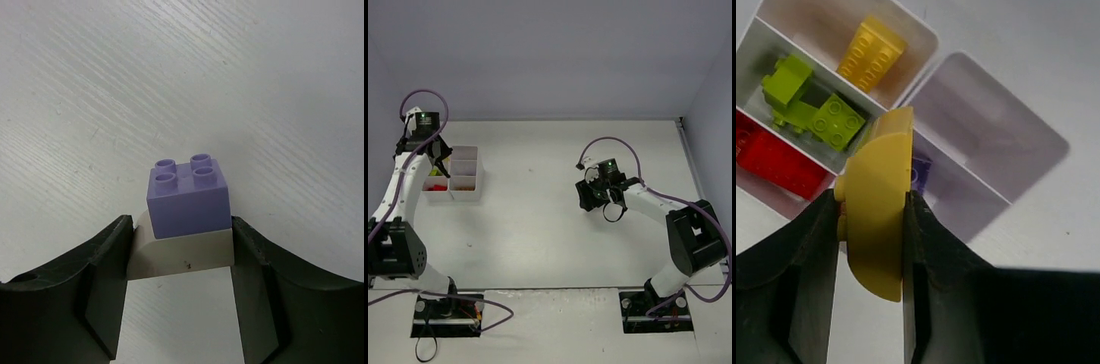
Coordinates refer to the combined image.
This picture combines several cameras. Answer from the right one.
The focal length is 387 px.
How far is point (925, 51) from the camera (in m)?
0.227
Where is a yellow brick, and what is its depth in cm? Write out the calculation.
Position in the image: (871, 54)
Opposite edges: (851, 41), (888, 69)
Apparent span = √((888 - 851)² + (69 - 41)²) = 46 px
Real span ≈ 3.1 cm
Distance = focal length · real span / apparent span = 387 · 3.1 / 46 = 26.1 cm
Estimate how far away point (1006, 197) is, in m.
0.250
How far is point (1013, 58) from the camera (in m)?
0.355
